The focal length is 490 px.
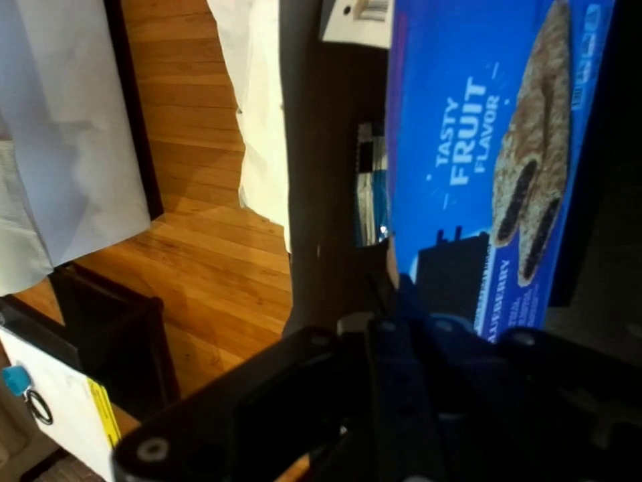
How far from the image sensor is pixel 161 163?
71.26 inches

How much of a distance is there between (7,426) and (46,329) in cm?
244.8

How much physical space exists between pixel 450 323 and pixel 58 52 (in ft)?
5.400

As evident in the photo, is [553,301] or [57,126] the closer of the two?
[553,301]

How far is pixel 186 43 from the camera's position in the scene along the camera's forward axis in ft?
4.960

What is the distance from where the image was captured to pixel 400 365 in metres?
0.103

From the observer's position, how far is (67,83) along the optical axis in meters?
1.478

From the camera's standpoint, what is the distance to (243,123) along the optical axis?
0.372 meters

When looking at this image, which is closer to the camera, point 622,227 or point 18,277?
point 622,227

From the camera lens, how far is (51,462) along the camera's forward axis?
410.2 centimetres

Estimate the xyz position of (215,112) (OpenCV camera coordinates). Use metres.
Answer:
(-0.339, -0.412, 1.559)

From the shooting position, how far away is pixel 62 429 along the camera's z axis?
7.907 feet

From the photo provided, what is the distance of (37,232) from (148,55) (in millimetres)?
678

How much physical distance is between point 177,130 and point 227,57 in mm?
1410

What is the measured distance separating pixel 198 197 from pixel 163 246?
1.254 ft

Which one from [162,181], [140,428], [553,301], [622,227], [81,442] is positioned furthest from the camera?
[81,442]

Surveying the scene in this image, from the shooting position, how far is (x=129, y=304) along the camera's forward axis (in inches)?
88.10

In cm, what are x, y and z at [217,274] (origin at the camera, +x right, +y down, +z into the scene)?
(-40.0, 13.1, 188.0)

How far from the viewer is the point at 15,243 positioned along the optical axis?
1.401 m

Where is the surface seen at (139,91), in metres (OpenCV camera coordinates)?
(-0.645, -0.531, 1.723)

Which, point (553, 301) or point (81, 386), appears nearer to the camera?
point (553, 301)

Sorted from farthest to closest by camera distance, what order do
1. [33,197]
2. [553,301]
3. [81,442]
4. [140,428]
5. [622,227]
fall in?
[81,442], [33,197], [553,301], [622,227], [140,428]

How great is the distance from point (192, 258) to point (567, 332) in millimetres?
1746
